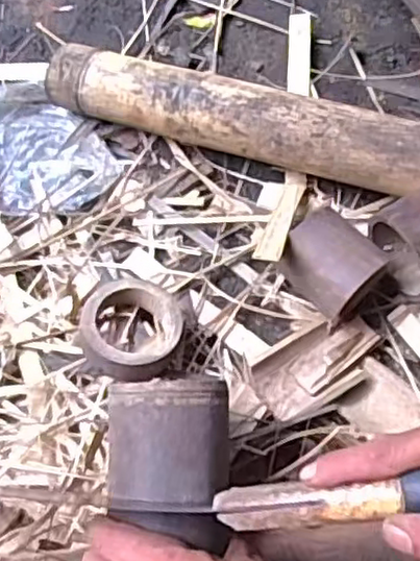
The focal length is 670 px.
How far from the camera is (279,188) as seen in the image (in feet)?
2.251

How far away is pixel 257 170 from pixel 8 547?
399 mm

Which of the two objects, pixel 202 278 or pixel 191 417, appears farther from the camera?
pixel 202 278

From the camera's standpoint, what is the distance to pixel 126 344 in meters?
0.601

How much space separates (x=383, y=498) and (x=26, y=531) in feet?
1.034

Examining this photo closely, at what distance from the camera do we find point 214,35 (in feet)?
2.601

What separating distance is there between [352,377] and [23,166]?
1.348ft

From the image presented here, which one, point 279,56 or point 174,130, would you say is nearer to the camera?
point 174,130

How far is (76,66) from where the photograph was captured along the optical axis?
2.306 ft

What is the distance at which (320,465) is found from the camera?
36.1 centimetres

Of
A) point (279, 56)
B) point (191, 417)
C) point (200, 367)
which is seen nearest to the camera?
point (191, 417)

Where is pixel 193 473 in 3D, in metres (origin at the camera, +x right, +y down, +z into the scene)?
(-0.010, 0.116, 0.456)

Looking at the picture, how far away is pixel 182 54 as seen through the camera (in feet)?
2.569

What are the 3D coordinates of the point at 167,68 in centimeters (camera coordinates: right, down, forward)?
(-4.6, -22.6, 68.2)

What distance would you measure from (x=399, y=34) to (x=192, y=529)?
0.578m

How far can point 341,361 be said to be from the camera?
598 mm

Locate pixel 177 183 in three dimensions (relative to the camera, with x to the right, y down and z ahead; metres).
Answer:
(-0.034, -0.106, 0.708)

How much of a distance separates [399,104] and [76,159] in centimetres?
36.5

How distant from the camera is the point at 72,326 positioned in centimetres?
61.0

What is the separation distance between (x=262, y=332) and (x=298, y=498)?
28.2 cm

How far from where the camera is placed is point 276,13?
31.20 inches

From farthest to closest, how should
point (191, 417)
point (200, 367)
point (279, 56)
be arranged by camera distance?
point (279, 56) → point (200, 367) → point (191, 417)
